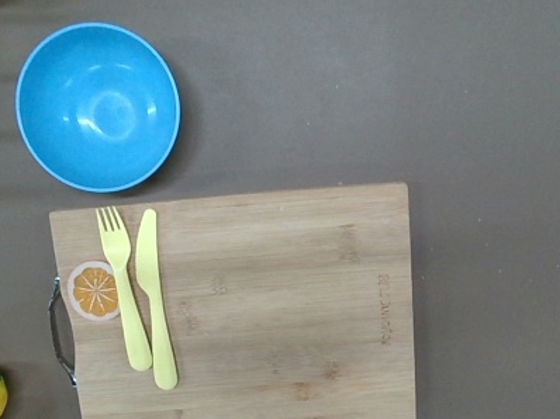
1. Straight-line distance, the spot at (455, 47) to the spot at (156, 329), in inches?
14.7 inches
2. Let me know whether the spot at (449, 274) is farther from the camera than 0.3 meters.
Yes
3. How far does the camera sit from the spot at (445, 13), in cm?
49.6 centimeters
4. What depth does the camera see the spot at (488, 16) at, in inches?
19.5 inches
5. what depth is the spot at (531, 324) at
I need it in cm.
52.3 centimeters
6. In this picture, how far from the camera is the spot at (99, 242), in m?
0.500 meters
